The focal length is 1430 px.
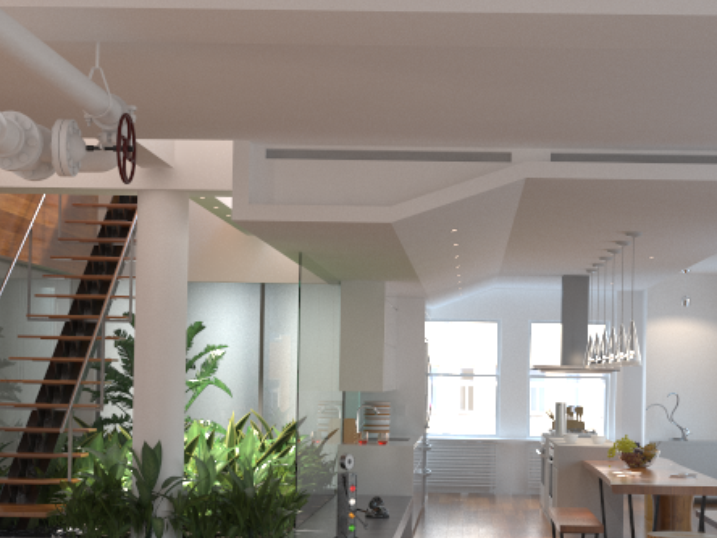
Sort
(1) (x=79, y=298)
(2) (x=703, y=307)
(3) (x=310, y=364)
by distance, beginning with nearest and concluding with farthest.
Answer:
(3) (x=310, y=364), (1) (x=79, y=298), (2) (x=703, y=307)

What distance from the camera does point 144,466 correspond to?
29.3 feet

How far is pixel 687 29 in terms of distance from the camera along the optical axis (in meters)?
4.90

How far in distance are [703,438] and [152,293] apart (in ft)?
31.6

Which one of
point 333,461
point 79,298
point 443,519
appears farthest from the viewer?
point 443,519

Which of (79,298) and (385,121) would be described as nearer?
(385,121)

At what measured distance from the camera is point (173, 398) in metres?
9.10

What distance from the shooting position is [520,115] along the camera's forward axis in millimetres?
7006

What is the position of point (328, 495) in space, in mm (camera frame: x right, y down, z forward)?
(-250, 1898, 11957)

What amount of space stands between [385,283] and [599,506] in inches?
109

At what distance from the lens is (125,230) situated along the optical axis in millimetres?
12270

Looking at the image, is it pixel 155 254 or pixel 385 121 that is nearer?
pixel 385 121

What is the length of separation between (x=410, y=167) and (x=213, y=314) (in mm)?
5779

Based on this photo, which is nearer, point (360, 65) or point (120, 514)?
point (360, 65)

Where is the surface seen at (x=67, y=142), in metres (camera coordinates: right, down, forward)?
(-1.07, -0.46, 5.37)

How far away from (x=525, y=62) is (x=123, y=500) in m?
4.43

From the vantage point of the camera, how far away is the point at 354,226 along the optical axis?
816cm

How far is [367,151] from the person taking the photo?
319 inches

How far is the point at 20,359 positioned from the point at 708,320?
9.15 m

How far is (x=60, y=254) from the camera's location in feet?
40.5

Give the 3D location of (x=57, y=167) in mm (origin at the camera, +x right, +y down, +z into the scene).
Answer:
(-1108, -371, 5391)

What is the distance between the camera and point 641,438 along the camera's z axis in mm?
17178

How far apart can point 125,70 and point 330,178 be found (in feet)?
6.71
